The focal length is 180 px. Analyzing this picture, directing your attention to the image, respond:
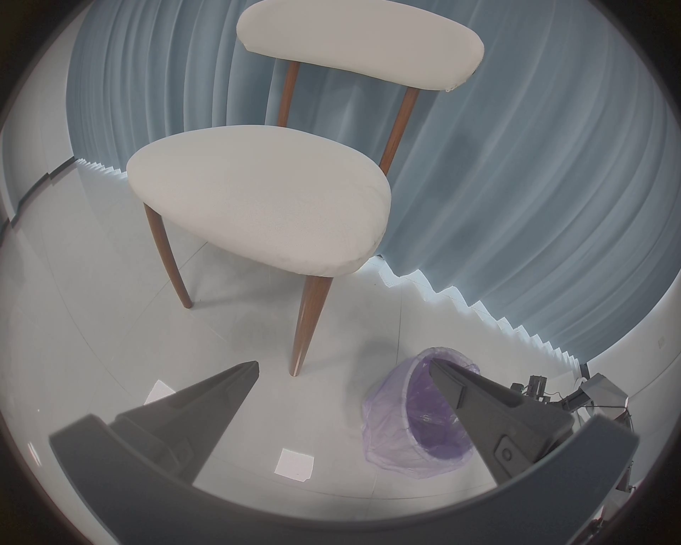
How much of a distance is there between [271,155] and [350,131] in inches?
15.23

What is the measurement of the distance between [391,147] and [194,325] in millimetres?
748

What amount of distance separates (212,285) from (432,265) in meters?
0.840

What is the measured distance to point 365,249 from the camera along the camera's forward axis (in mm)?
151

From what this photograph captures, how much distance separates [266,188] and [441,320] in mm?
831

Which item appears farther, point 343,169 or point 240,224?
point 343,169

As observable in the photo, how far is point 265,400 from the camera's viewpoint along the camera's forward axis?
41.6cm

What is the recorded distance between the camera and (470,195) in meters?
0.456

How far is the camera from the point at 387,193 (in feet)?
0.797

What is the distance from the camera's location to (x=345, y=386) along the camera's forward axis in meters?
0.493

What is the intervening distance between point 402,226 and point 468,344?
1.932 feet

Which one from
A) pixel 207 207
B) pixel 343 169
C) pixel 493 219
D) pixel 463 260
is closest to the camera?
pixel 207 207

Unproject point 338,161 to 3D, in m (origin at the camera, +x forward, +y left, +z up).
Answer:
(0.256, 0.002, 0.171)

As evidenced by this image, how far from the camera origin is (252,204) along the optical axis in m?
0.142

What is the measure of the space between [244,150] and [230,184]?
107 mm

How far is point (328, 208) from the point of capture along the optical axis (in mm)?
165

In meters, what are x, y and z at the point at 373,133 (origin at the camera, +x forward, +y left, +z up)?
(0.458, -0.099, 0.412)

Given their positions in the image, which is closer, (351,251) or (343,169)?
(351,251)

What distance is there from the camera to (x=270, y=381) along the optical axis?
0.446m

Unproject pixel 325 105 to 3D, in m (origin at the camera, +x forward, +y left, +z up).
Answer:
(0.416, 0.043, 0.486)

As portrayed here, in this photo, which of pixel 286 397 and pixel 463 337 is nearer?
pixel 286 397

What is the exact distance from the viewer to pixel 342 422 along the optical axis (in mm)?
421

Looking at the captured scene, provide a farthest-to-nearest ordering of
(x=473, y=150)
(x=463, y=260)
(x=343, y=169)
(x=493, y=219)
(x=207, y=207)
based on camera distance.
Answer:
(x=463, y=260) → (x=493, y=219) → (x=473, y=150) → (x=343, y=169) → (x=207, y=207)
